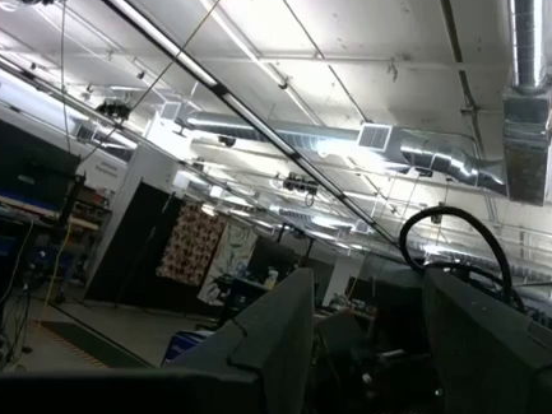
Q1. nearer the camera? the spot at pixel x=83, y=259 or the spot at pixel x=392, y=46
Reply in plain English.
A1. Going with the spot at pixel x=392, y=46.

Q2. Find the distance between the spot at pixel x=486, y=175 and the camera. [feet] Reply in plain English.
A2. 10.9ft.

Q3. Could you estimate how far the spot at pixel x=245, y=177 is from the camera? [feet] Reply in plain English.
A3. Somewhere near 18.7ft.

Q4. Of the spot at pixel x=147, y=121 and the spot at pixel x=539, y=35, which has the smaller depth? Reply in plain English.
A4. The spot at pixel x=539, y=35.

